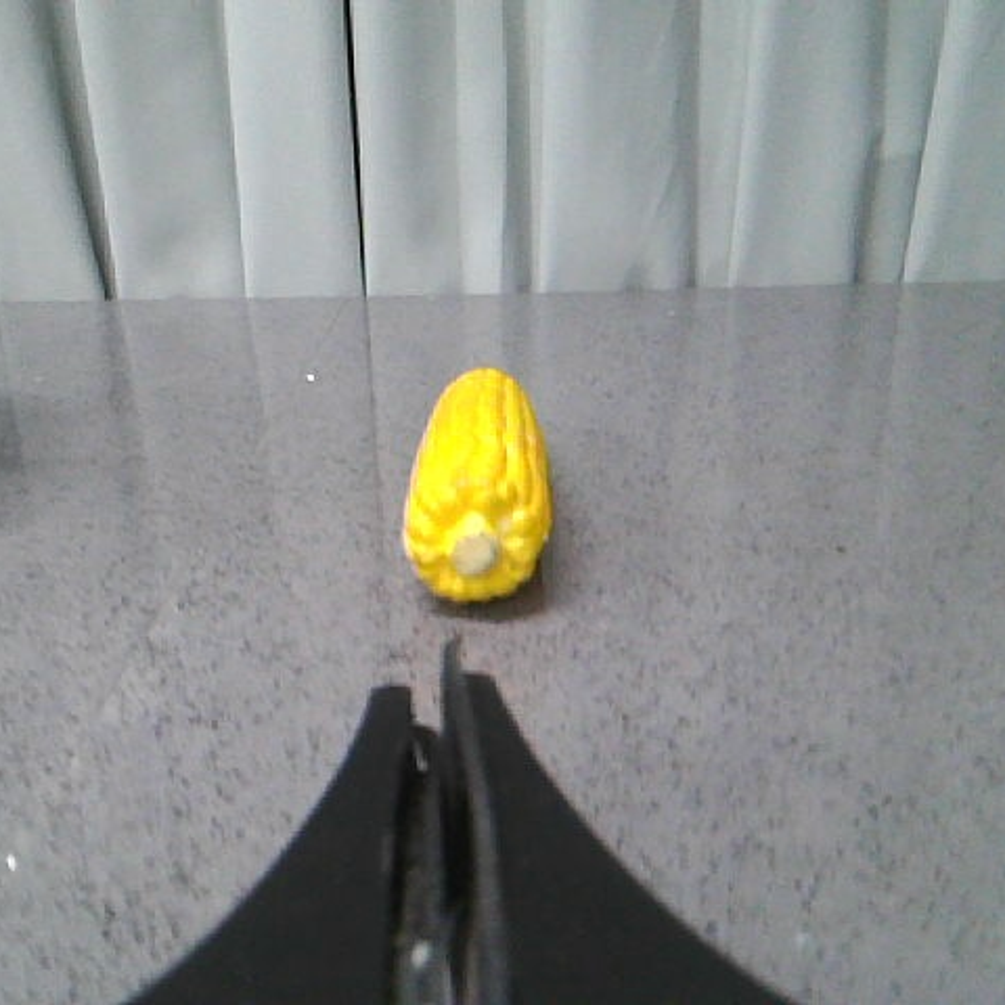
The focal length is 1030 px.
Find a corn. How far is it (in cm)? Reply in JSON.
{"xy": [480, 503], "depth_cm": 32.5}
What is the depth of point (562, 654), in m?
0.319
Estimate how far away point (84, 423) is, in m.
0.534
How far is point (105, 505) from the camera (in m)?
0.437
